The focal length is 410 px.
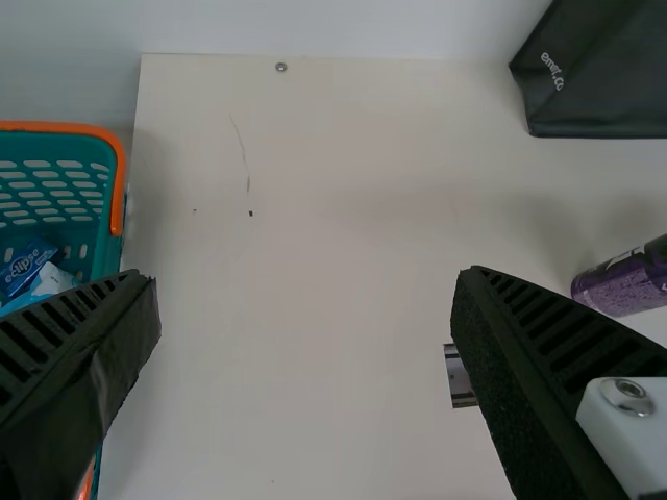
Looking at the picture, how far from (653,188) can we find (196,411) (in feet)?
1.942

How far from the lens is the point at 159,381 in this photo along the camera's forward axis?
0.364 meters

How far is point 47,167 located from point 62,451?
0.467 metres

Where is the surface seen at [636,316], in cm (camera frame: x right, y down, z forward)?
(33.1, 7.9, 44.0)

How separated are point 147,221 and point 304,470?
0.285 meters

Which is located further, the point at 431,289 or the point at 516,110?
the point at 516,110

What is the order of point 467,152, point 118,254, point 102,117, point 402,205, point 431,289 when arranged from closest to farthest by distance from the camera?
point 118,254 < point 431,289 < point 402,205 < point 467,152 < point 102,117

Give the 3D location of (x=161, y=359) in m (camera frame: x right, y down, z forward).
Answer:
(-0.158, 0.107, 0.371)

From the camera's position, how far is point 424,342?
0.404 m

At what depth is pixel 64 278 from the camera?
47.3 centimetres

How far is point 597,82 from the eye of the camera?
0.453m

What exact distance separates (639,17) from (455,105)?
19.6 centimetres

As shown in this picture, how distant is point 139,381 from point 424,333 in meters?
0.272

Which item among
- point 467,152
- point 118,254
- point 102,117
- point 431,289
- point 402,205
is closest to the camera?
point 118,254

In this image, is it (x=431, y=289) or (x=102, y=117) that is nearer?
(x=431, y=289)

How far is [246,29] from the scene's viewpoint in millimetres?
479

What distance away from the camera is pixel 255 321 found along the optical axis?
0.394m

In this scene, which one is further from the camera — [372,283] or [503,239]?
[503,239]

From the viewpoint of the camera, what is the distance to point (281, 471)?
13.72 inches

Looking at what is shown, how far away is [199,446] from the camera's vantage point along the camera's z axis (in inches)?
13.72

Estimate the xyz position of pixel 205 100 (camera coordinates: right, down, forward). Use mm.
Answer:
(-152, -170, 481)

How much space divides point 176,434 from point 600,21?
0.571m

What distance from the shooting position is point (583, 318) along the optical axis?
0.279ft
